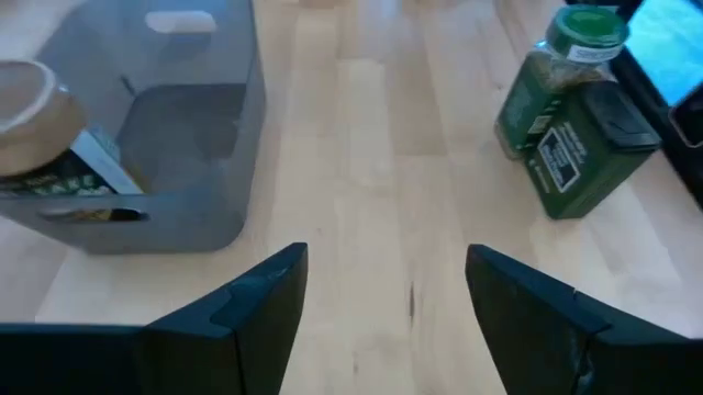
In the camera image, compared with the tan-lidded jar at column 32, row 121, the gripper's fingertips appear lower.
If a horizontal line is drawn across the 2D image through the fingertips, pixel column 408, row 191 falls above it.
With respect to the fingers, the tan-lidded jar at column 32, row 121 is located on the left.
